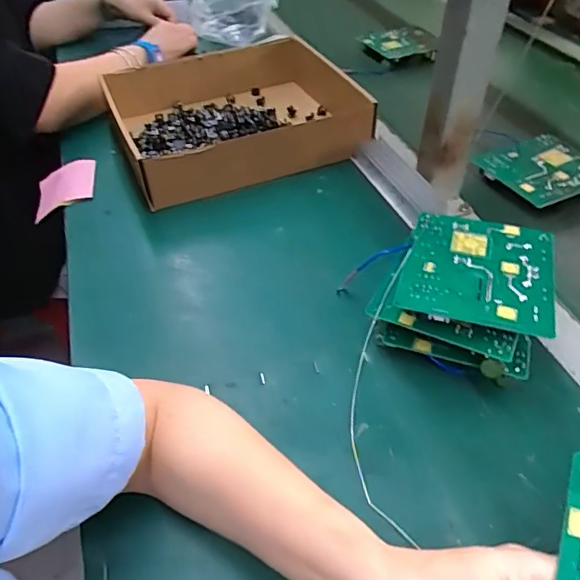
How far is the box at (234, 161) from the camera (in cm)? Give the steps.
Endpoints: (125, 158), (369, 94)
Physical span: about 32.8 cm
Apparent span = sqrt((369 - 125)^2 + (158 - 94)^2) = 252 px
Focal length: about 520 px
Depth = focal length * physical span / apparent span = 520 * 32.8 / 252 = 67.7 cm
